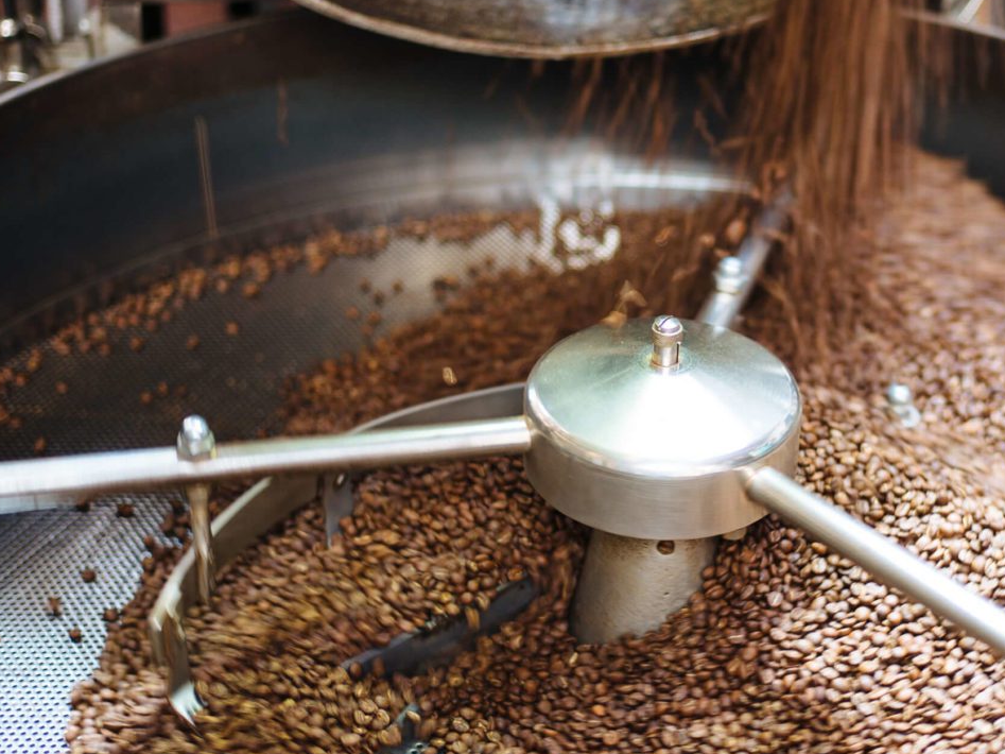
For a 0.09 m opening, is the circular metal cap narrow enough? nope
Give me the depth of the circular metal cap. approximately 1.3 m
